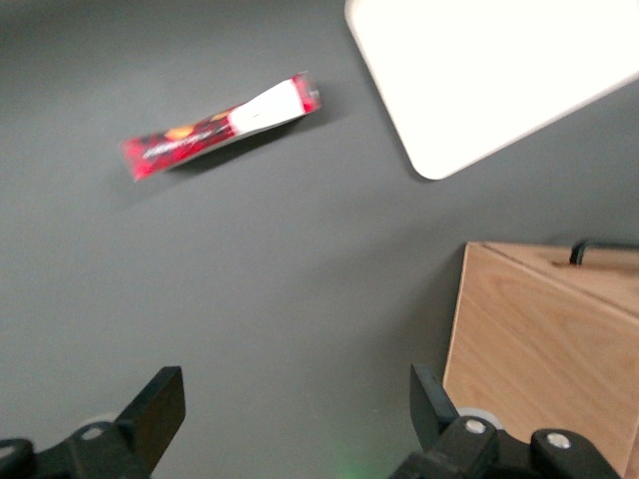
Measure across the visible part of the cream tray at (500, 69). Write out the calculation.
Real span ≈ 33.8 cm
Edges: (378, 89), (614, 89)
Apparent span = 614 - 378 = 236 px
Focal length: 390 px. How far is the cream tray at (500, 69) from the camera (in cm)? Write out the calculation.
Distance = focal length * real span / apparent span = 390 * 33.8 / 236 = 55.9 cm
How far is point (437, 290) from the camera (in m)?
0.59
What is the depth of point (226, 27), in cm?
47.5
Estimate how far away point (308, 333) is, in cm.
58.5
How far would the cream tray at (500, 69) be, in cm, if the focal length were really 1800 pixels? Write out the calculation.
Distance = focal length * real span / apparent span = 1800 * 33.8 / 236 = 257.8 cm
